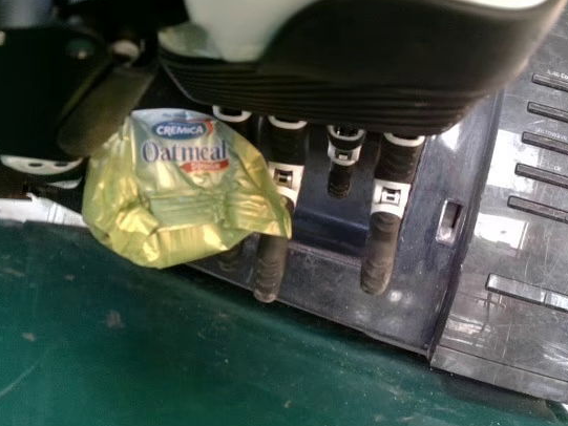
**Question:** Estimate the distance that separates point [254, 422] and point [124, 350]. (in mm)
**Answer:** As the crow flies, point [254, 422] to point [124, 350] is 56 mm.

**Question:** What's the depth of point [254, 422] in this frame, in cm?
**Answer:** The z-distance from the camera to point [254, 422] is 11.3 cm.

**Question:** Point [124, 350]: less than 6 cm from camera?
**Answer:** no

